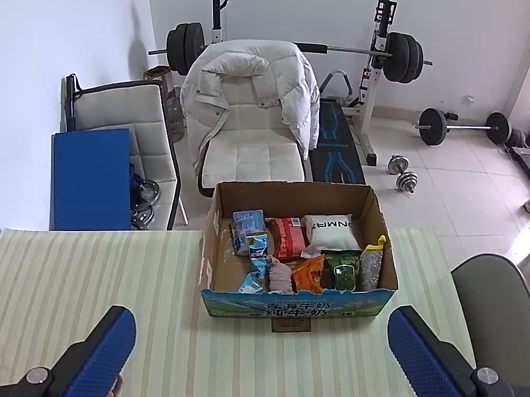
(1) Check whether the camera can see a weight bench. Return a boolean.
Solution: True
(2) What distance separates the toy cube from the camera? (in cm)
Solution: No toy cube in view, so I can't say.
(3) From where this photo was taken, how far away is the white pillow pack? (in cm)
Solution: Roughly 62 cm
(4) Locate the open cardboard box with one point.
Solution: x=385, y=258
